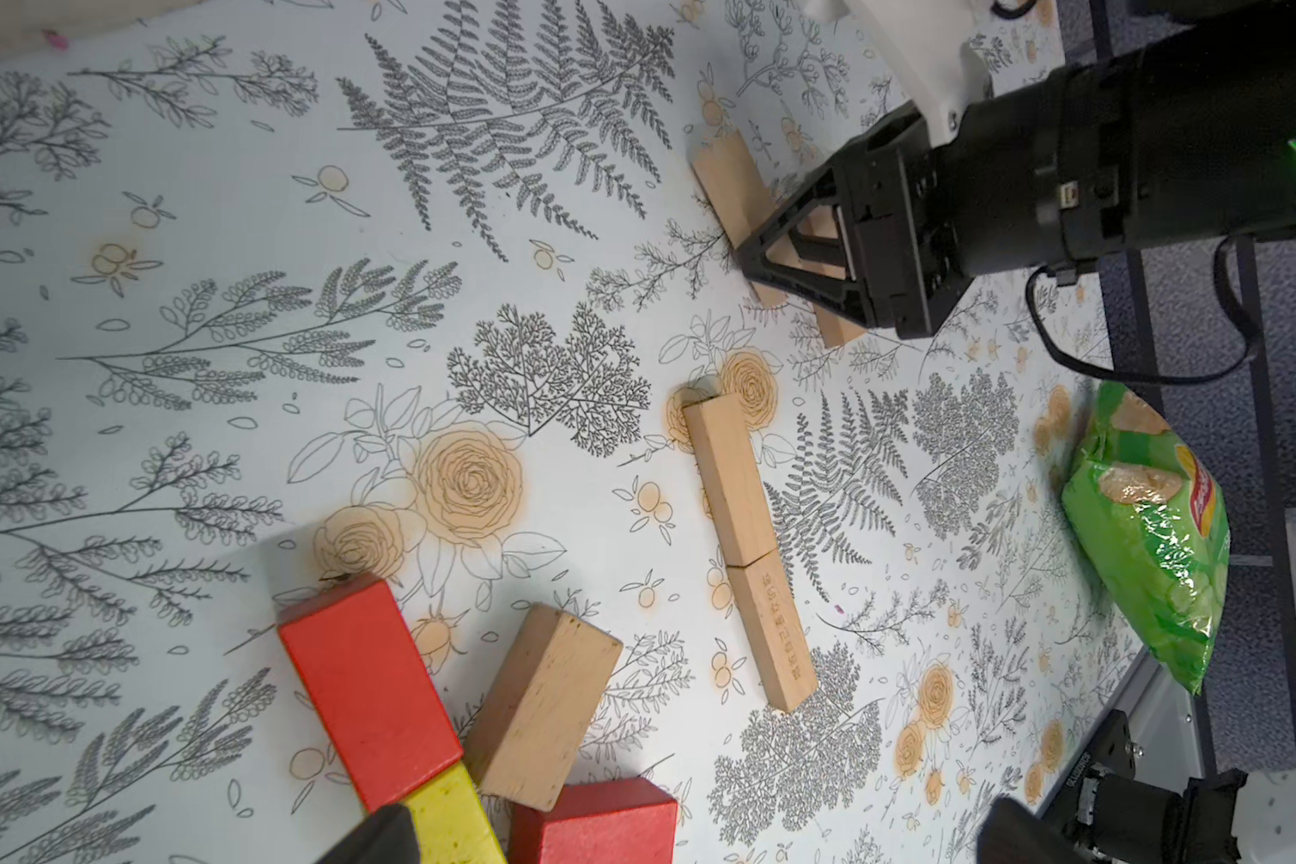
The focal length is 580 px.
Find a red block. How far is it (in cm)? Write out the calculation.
Pixel: (345, 635)
Edges: (325, 594), (420, 786)
Size in the image = √((420 − 325)² + (786 − 594)²) = 214 px
True size ≈ 6.2 cm
Depth = focal length × true size / size in the image = 580 × 6.2 / 214 = 16.8 cm
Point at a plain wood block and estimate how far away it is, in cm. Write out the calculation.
Pixel: (539, 706)
Edges: (492, 687), (587, 728)
Size in the image = √((587 − 492)² + (728 − 687)²) = 103 px
True size ≈ 3.7 cm
Depth = focal length × true size / size in the image = 580 × 3.7 / 103 = 20.8 cm
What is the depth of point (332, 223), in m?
0.192
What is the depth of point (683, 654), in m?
0.270
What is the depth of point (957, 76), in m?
0.201
